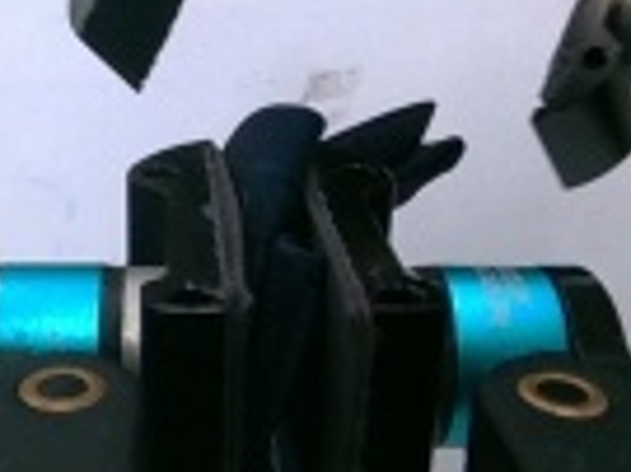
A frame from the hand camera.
(1) What's the z-distance of the point at [535, 371] from the camera? Answer in cm. No need to be exact.
Solution: 8
(2) Depth to the point at [605, 161], please. Answer in cm. No need to be exact.
Solution: 15
(3) Work out which of the point at [58, 464] and the point at [352, 25] is closer to the camera.
Solution: point at [58, 464]
(4) Looking at this photo, what's the depth of the point at [446, 315]? Answer in cm. No need to be exact.
Solution: 9
(5) How far is it from the point at [446, 315] over to the point at [352, 25]? Answer in cm. No need to be exact.
Solution: 41
